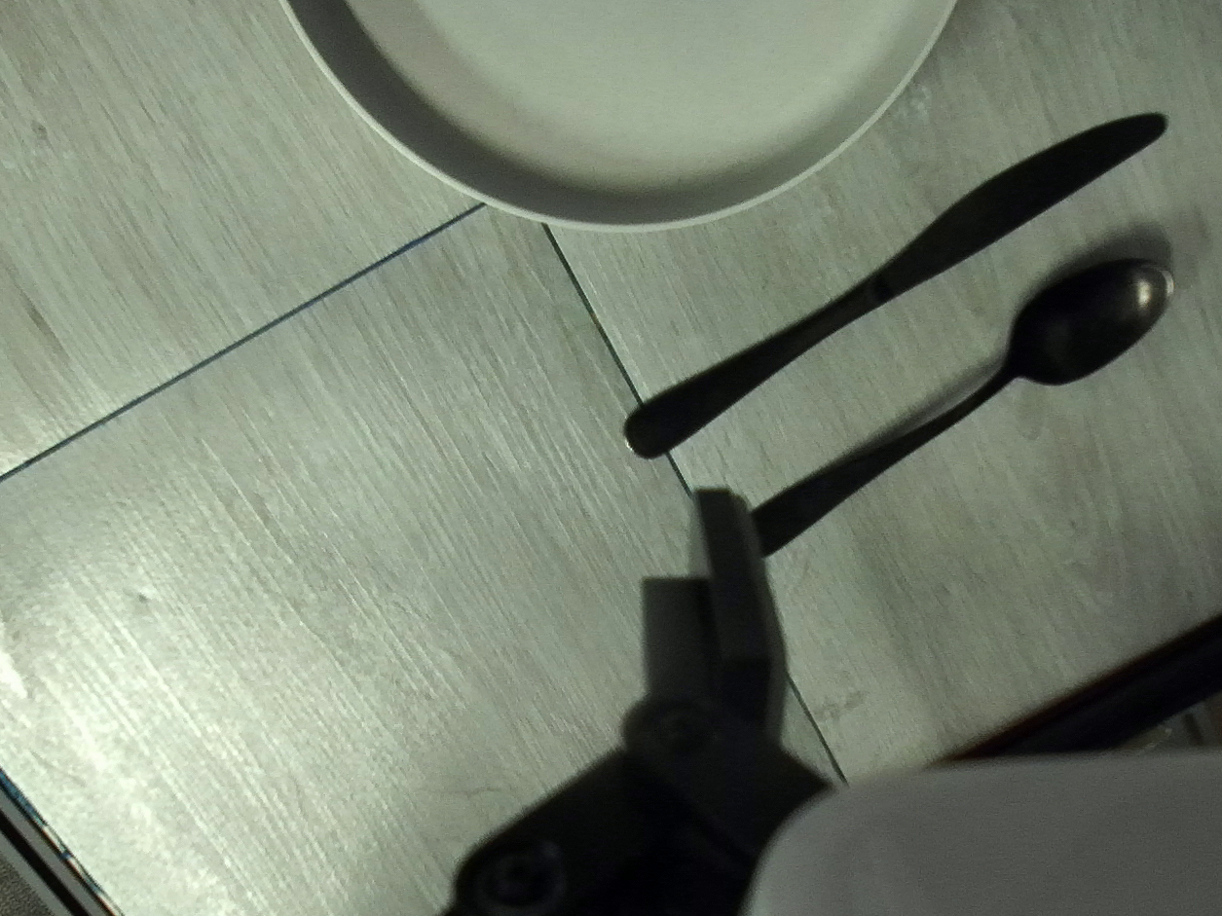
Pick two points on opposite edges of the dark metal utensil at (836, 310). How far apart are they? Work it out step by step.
Actual size ~ 23.6 cm
Edge pixels: (628, 443), (1144, 114)
Size in pixels = sqrt((1144 - 628)**2 + (443 - 114)**2) = 612 px
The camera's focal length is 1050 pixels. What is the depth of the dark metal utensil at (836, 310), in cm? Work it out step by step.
Depth = focal length * actual size / size in pixels = 1050 * 23.6 / 612 = 40.5 cm
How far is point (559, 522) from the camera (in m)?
0.43
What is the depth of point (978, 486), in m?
0.44
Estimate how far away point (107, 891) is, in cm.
45.8
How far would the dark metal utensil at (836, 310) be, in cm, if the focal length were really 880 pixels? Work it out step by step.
Depth = focal length * actual size / size in pixels = 880 * 23.6 / 612 = 33.9 cm
